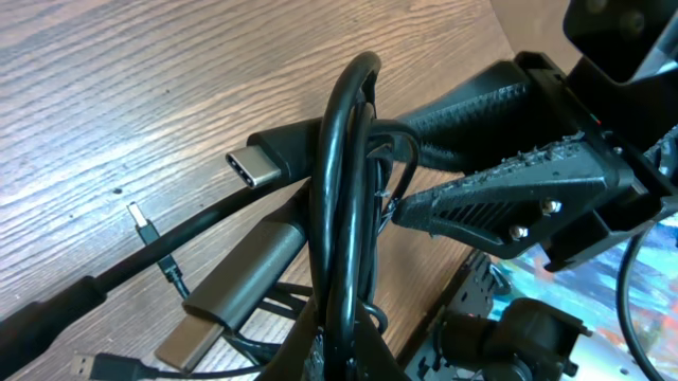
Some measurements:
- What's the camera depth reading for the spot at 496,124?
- about 0.170 m
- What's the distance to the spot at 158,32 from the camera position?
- about 0.327 m
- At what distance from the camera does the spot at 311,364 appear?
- about 0.059 m
